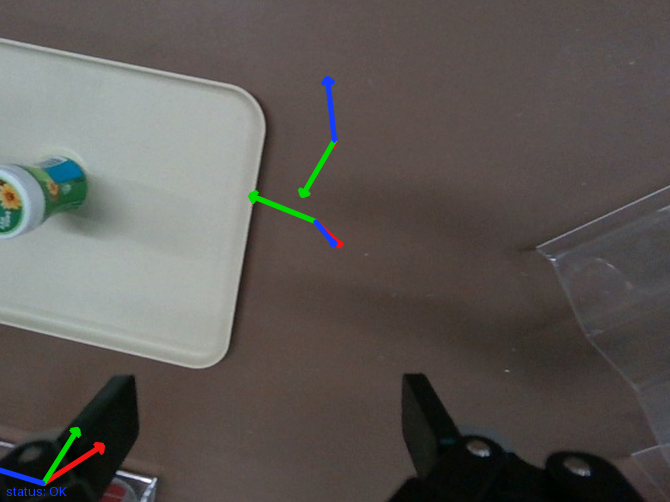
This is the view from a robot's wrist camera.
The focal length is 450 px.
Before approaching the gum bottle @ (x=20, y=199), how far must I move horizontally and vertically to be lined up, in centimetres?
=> 19.5 centimetres left, 4.8 centimetres up
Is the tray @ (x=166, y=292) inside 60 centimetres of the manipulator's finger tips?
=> Yes
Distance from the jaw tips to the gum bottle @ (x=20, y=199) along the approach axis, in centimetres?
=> Around 17.9 centimetres
